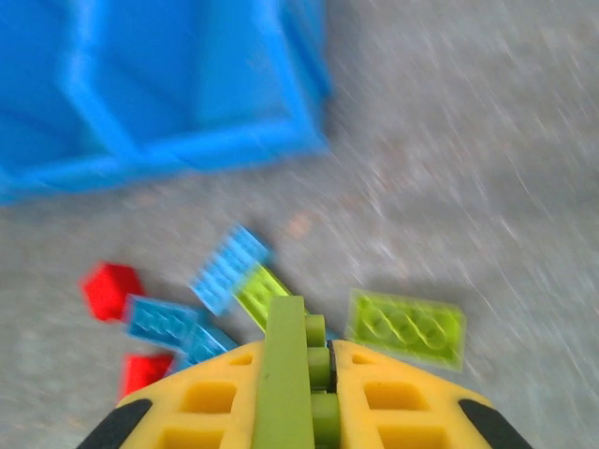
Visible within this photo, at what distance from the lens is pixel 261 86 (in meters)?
0.326

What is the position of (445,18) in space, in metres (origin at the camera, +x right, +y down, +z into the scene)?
(0.110, -0.156, 0.279)

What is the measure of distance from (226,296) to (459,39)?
10.16 inches

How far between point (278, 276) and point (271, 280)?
1.5cm

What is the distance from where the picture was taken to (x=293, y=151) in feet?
0.847

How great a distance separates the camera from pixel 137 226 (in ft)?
1.139

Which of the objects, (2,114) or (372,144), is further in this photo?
(2,114)

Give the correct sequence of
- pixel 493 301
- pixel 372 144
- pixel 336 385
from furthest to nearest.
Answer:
pixel 372 144, pixel 493 301, pixel 336 385

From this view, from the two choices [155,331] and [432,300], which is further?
[155,331]

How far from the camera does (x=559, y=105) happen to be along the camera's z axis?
0.772 feet

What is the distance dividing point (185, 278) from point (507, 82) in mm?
289

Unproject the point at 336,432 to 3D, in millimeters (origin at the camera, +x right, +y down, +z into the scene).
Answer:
(6, 37, 64)

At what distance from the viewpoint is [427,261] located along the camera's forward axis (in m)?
0.244

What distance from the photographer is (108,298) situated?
298 mm

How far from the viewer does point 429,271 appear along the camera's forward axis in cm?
24.1

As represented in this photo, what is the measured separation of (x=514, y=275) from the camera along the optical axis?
0.731 ft

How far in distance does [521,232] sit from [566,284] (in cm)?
3.8
